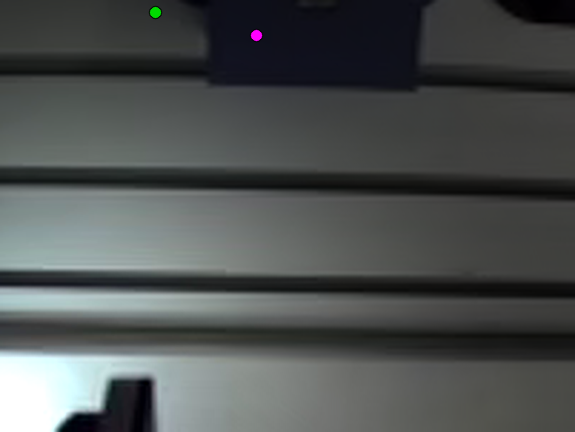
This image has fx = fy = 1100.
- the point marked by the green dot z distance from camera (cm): 44.5
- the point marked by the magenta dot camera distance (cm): 37.9
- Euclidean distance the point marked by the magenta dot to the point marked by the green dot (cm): 8.1
